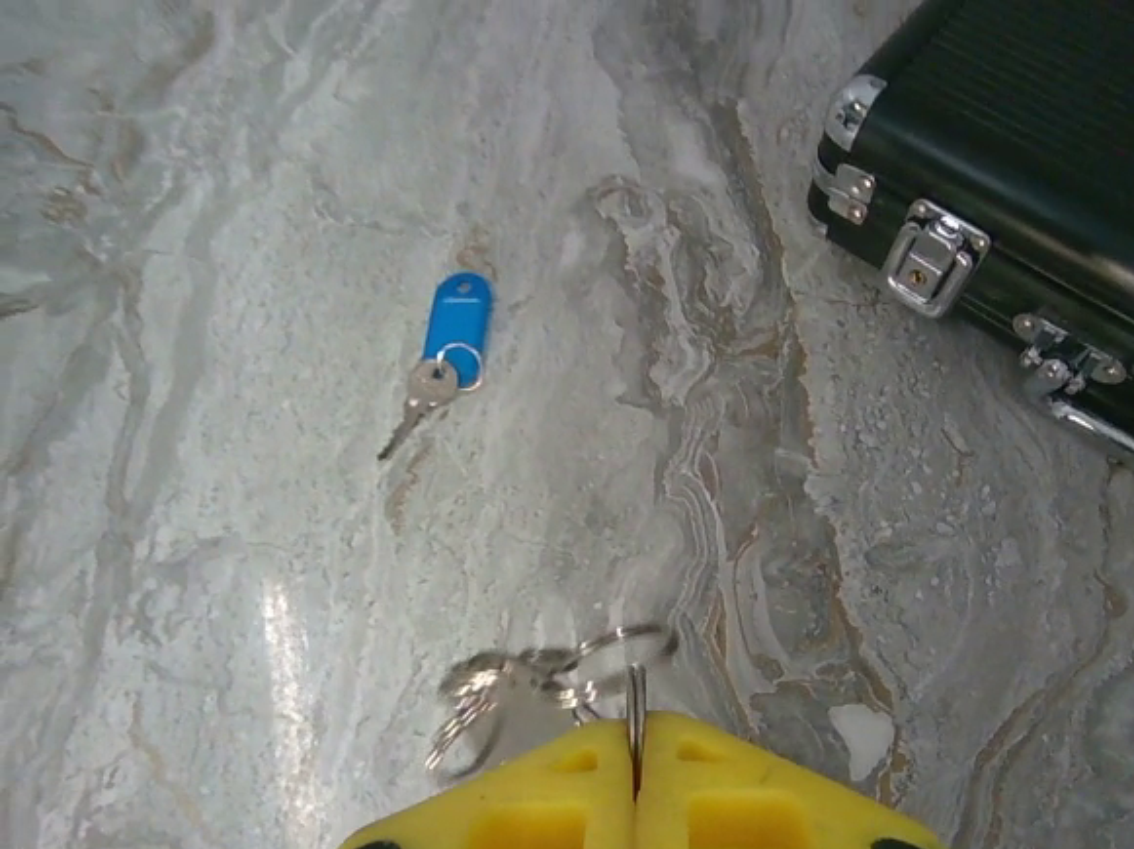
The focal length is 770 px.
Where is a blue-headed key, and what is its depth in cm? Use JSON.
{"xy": [453, 356], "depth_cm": 27.5}
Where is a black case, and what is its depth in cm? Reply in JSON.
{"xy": [1035, 161], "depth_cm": 21.5}
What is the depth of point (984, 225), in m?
0.22
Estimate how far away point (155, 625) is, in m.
0.25
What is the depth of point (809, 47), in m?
0.32
